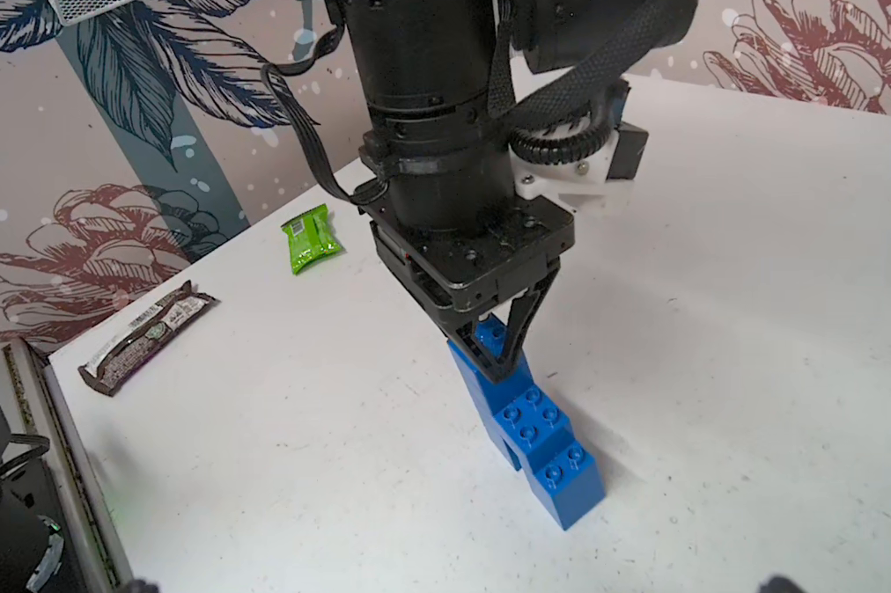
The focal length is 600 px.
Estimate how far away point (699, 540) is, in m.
0.32
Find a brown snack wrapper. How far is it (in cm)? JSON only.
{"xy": [158, 323], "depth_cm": 57.5}
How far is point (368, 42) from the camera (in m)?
0.21
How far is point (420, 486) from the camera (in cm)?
38.9
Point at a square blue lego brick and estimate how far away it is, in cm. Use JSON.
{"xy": [570, 480], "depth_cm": 32.7}
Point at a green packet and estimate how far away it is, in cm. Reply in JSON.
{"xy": [312, 238], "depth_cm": 62.5}
